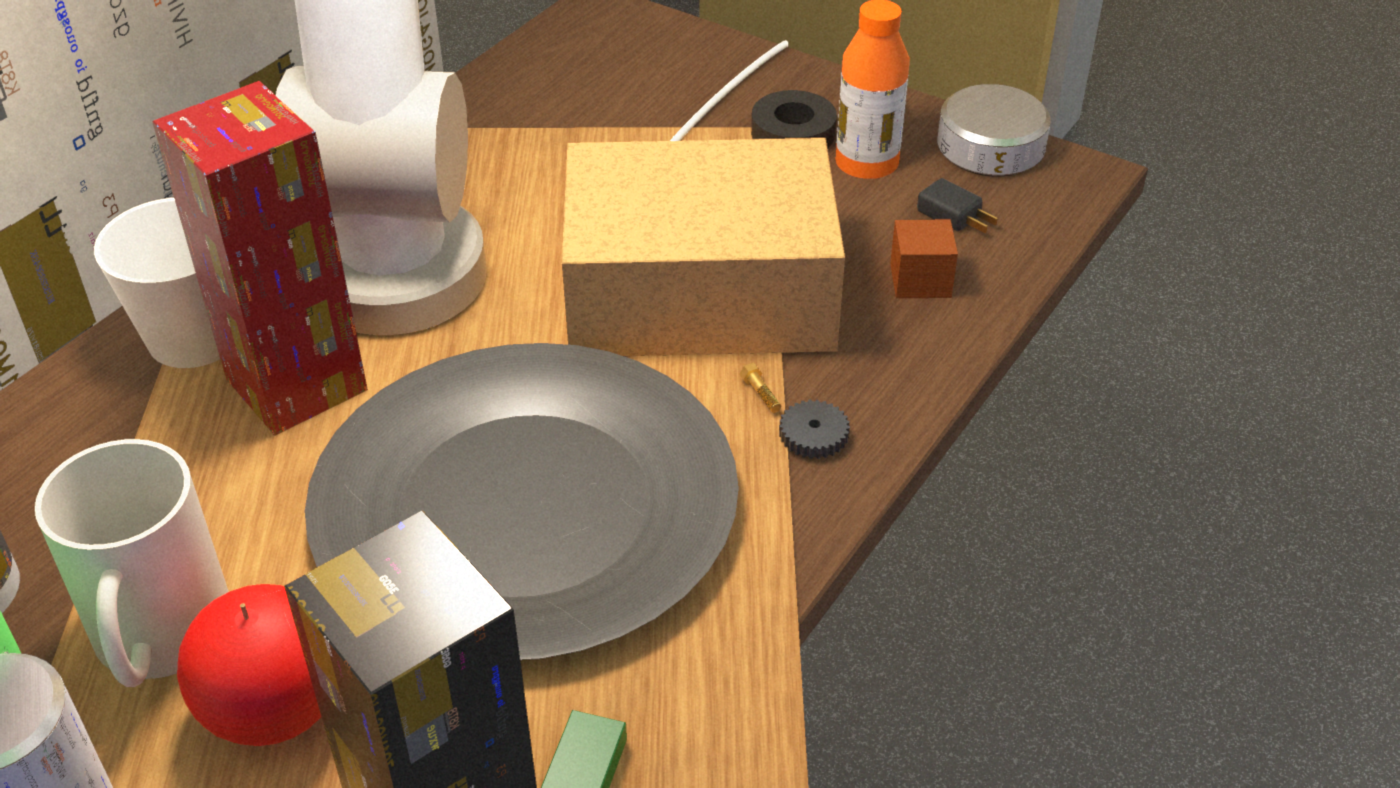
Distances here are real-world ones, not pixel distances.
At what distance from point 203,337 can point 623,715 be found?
0.401 m

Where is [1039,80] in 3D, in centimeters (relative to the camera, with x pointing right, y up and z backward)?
(49.2, 45.4, -224.6)

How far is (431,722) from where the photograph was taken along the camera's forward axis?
64.9cm

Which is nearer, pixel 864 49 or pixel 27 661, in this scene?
pixel 27 661

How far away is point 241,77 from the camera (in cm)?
139.7

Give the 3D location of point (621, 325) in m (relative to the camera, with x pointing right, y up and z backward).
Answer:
(-0.052, 0.046, -1.032)

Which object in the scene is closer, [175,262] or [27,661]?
[27,661]

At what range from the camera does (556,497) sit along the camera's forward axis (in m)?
0.952

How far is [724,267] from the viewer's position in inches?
39.40

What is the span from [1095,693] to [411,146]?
1.005 meters

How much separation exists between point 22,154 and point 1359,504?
4.859ft

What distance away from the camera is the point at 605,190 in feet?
3.445

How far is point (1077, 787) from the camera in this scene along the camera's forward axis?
1553mm

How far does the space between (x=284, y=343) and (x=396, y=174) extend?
12.9cm

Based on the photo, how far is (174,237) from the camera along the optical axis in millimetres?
1052

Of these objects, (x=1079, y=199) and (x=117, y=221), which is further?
(x=1079, y=199)

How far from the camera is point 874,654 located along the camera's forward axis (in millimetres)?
1672
